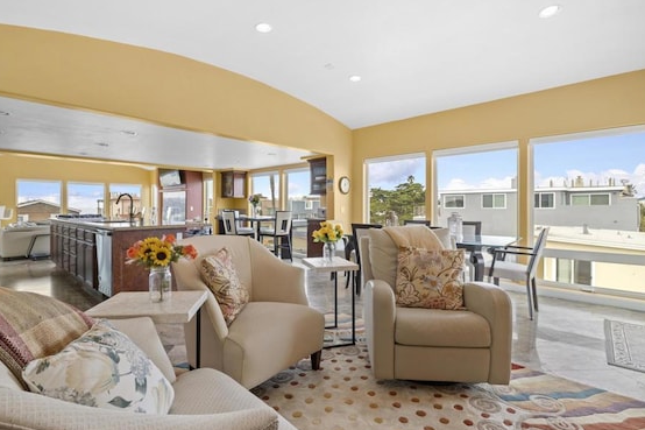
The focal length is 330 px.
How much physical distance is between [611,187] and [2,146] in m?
9.82

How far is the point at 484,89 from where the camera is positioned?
4.70 m

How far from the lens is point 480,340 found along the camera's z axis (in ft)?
6.91

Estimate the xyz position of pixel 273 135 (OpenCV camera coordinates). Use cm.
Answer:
(-79, -125, 518)

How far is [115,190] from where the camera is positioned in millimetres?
11098

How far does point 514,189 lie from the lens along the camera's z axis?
5012 millimetres

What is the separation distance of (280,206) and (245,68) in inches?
202

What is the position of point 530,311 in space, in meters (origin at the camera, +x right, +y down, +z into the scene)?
(2.19, 1.02, 3.66)

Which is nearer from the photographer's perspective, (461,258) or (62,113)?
(461,258)

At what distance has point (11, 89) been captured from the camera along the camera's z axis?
9.70ft

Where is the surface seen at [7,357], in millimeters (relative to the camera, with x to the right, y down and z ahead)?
(-763, 343, 776)

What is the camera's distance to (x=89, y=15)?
9.70 ft

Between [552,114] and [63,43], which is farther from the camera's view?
[552,114]

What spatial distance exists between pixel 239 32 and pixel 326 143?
299cm

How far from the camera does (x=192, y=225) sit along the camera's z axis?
4977 millimetres

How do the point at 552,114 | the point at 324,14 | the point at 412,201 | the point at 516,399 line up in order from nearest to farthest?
the point at 516,399
the point at 324,14
the point at 552,114
the point at 412,201

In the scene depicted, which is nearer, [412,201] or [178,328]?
[178,328]

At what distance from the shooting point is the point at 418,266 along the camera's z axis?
2491 millimetres

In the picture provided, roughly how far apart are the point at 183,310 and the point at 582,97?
17.2 ft

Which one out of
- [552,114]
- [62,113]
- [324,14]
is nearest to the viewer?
[324,14]

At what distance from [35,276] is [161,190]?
6335 mm

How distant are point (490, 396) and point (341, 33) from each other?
3.40m

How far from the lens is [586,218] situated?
14.8ft
